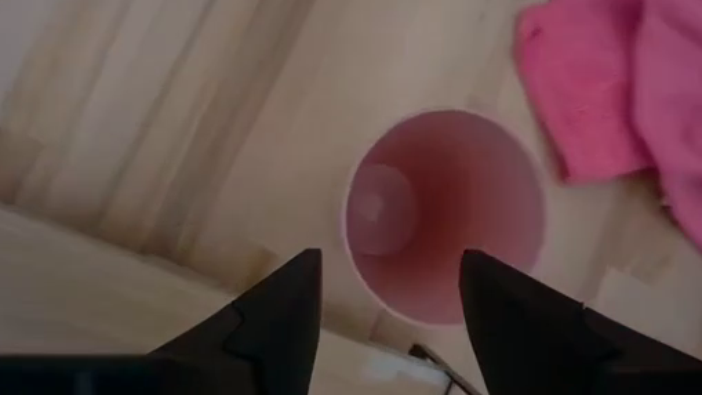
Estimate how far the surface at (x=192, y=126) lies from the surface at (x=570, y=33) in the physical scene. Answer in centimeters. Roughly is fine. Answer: 25 cm.
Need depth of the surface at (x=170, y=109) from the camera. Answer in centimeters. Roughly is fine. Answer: 24 cm.
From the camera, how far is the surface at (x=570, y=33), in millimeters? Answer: 289 mm.
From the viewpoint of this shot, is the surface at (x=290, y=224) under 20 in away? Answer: Yes.
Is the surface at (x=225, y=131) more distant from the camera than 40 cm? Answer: No.
